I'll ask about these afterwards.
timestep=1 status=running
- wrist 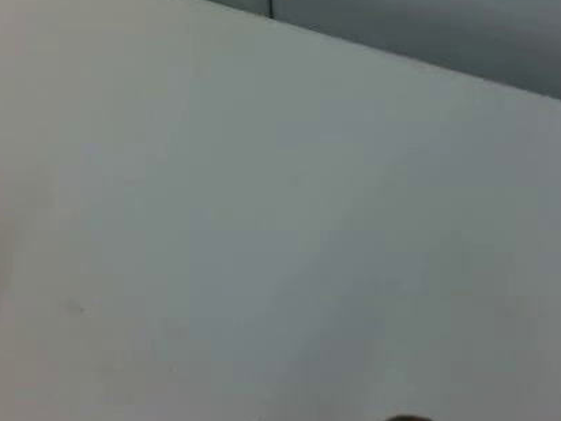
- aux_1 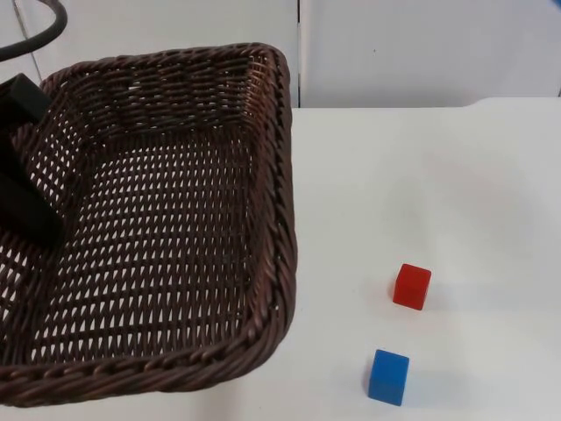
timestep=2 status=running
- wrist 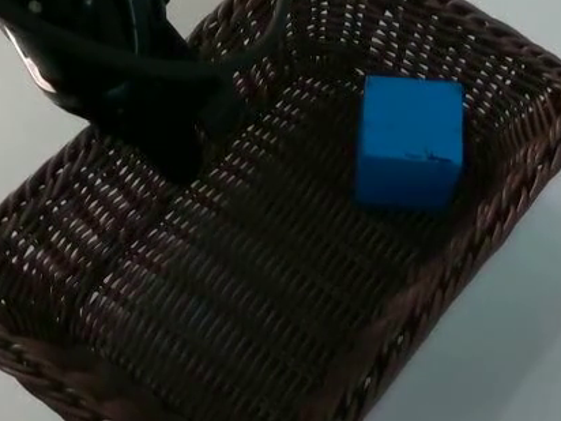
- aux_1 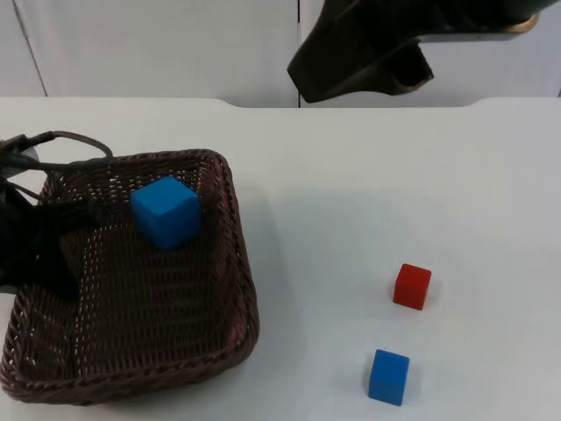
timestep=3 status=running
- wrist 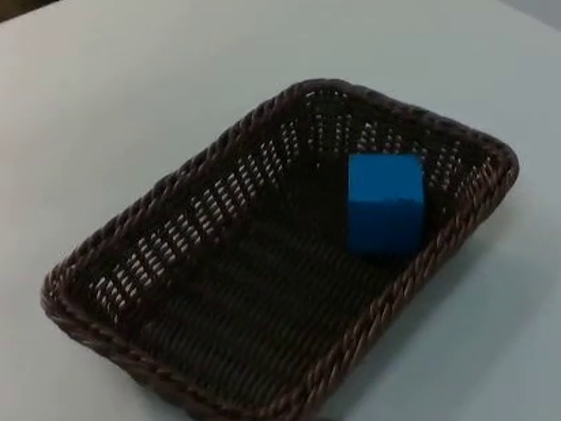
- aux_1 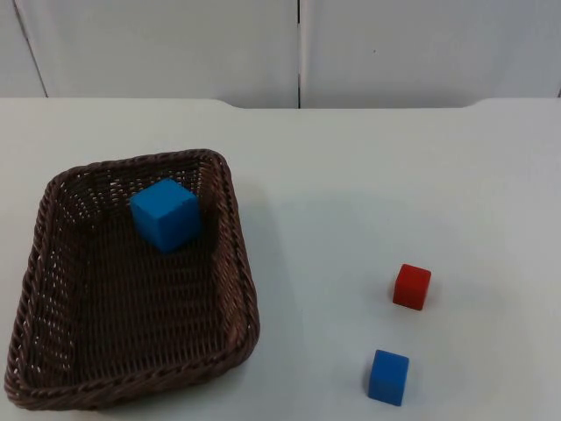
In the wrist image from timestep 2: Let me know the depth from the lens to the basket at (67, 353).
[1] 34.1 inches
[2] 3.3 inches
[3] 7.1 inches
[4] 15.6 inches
[4] 15.6 inches
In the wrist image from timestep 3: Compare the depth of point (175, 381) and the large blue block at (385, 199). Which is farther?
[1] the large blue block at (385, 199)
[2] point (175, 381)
[1] the large blue block at (385, 199)
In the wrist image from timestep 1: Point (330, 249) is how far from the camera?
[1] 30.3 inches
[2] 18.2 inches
[2] 18.2 inches
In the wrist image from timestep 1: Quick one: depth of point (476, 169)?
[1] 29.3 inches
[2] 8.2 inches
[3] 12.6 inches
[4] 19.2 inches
[4] 19.2 inches
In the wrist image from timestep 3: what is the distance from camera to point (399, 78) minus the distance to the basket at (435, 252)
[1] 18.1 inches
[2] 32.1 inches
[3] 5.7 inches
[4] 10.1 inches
[4] 10.1 inches
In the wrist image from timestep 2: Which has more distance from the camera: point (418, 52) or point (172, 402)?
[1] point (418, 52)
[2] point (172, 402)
[1] point (418, 52)
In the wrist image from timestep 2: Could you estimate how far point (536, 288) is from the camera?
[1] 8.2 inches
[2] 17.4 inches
[2] 17.4 inches
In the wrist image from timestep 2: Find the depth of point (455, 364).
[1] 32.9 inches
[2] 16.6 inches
[2] 16.6 inches
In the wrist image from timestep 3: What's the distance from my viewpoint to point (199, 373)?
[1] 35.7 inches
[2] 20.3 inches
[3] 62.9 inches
[2] 20.3 inches
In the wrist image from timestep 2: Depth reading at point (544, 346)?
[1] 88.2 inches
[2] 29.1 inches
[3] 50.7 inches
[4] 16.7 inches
[4] 16.7 inches
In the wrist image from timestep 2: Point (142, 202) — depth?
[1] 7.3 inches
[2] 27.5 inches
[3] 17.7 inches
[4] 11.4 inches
[3] 17.7 inches
